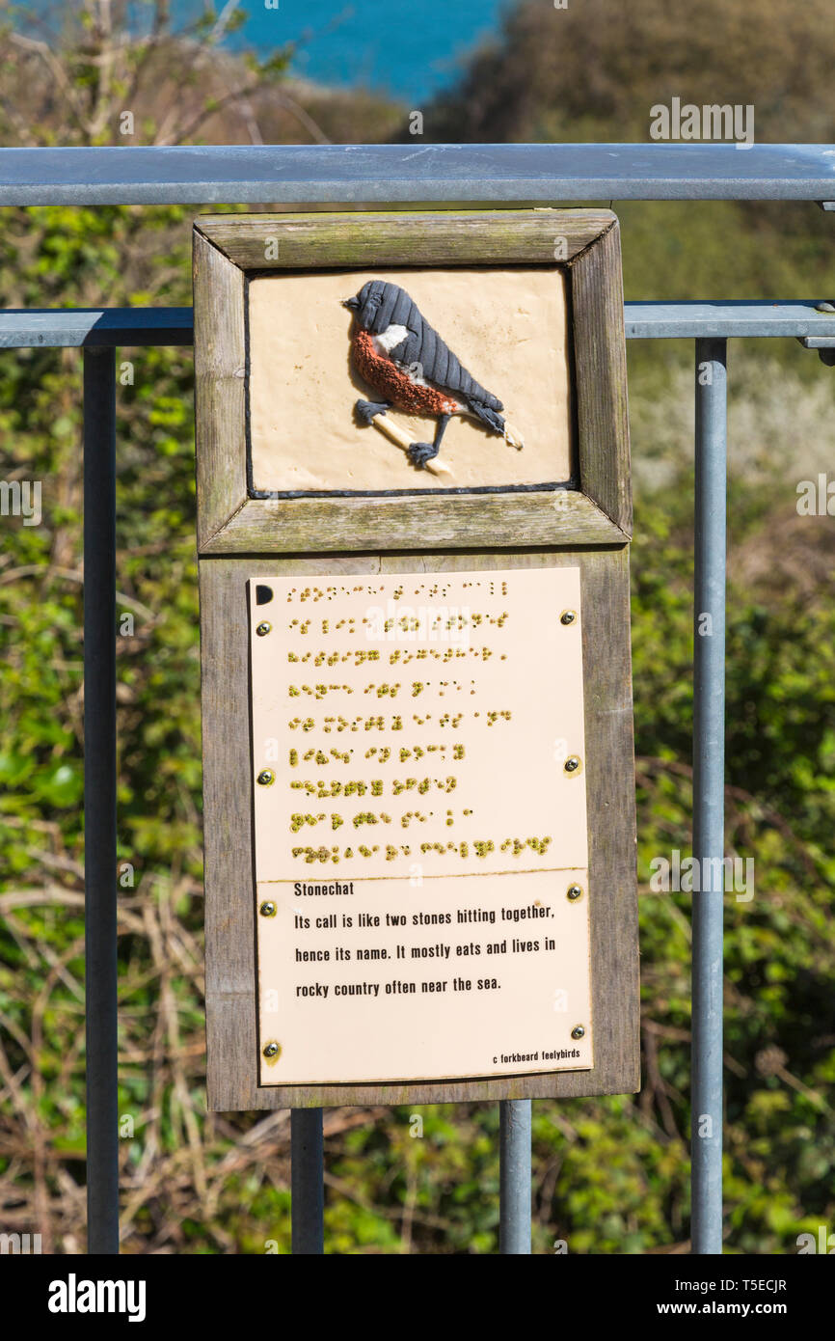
**Question:** How long is the bird relief sculpture at (415, 374), measured along its longest visible side?
**Answer:** Roughly 10.8 cm

**Question:** How long is the wooden frame at (389, 546), measured along its longest visible side?
**Answer:** Roughly 43.1 cm

**Question:** How long is the cream sign panel at (418, 825), measured along its longest visible side?
**Answer:** Roughly 24.8 cm

